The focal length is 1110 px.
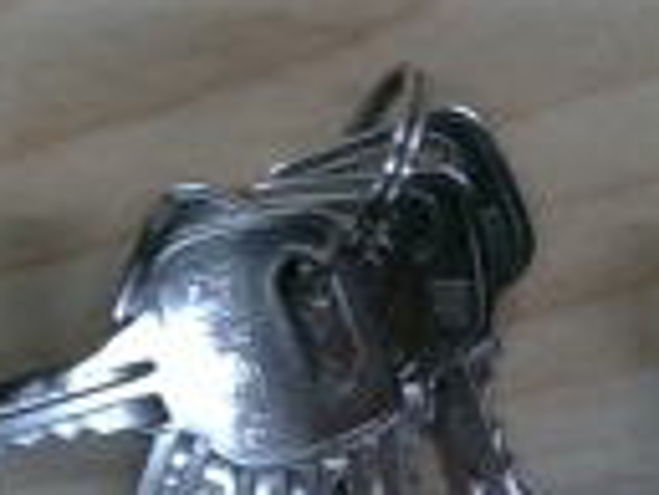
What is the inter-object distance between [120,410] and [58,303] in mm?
12

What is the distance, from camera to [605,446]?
11.4 cm

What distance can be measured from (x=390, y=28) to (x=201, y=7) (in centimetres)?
1.7

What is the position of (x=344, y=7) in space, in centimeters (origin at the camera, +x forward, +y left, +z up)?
(10.1, -0.1, 2.2)

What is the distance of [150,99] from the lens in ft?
0.333

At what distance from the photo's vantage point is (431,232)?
0.104m

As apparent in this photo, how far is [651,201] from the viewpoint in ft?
0.356

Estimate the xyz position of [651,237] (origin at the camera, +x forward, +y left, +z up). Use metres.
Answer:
(0.109, -0.031, 0.001)

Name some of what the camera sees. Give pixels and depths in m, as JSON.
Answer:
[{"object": "keys", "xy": [309, 390], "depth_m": 0.104}]

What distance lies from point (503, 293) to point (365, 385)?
0.016 meters

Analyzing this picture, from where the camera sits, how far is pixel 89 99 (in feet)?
0.332

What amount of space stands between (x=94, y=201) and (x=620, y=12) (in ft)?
0.170

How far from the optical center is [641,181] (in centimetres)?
10.8

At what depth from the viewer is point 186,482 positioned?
107 millimetres

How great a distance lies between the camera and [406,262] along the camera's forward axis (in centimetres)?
10.4
